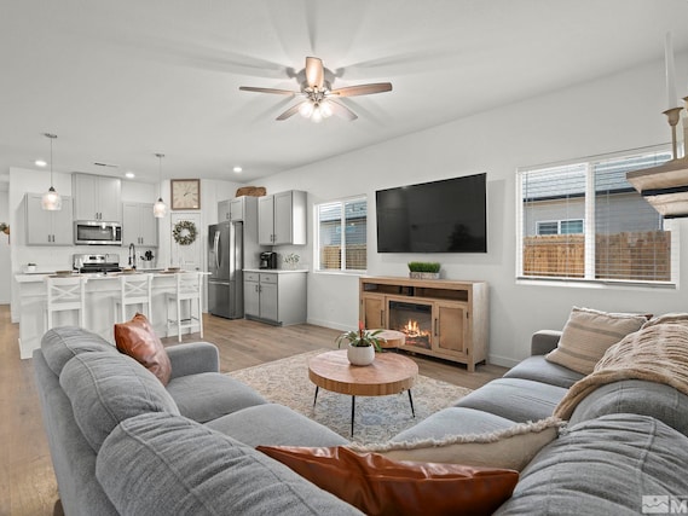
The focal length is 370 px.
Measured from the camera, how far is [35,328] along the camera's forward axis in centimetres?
437

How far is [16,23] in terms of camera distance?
2.39 meters

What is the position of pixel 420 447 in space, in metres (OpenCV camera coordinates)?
(0.18, 0.44, 0.86)

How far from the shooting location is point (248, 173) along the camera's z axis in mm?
7027

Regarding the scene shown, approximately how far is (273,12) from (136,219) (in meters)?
6.53

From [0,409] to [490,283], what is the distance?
15.2ft

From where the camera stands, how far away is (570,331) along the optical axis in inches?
99.5

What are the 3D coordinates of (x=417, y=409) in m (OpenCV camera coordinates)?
(0.57, 1.17, 2.89)

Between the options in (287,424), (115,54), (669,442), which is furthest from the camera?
(115,54)

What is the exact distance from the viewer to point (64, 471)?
99cm

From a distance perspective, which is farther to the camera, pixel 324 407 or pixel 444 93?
pixel 444 93

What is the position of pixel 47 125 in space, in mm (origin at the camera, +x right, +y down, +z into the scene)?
(-3513, -1574, 4223)

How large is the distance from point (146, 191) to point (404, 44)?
6907 millimetres

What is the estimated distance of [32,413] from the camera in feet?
9.06

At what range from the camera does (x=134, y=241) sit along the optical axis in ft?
24.8

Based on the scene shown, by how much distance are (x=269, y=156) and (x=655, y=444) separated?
5.75 meters

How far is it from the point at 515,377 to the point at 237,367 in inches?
106

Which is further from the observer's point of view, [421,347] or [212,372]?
[421,347]

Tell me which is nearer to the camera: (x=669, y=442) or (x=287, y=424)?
(x=669, y=442)

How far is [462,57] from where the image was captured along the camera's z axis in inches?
118

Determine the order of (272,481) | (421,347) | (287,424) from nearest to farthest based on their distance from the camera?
1. (272,481)
2. (287,424)
3. (421,347)

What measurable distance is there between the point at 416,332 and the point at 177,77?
3594mm

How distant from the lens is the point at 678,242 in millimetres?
3065
